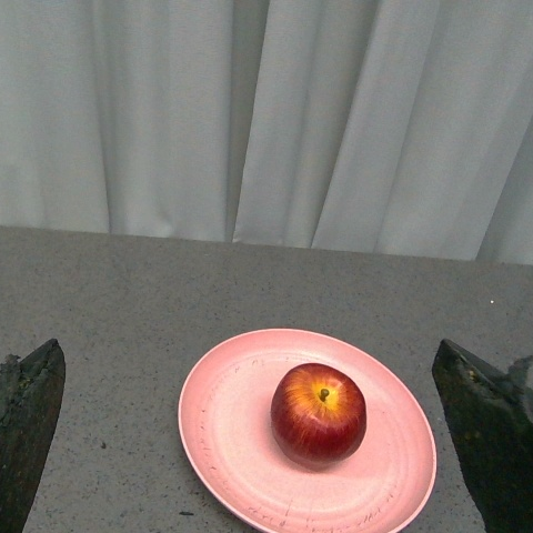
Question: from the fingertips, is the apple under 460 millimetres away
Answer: Yes

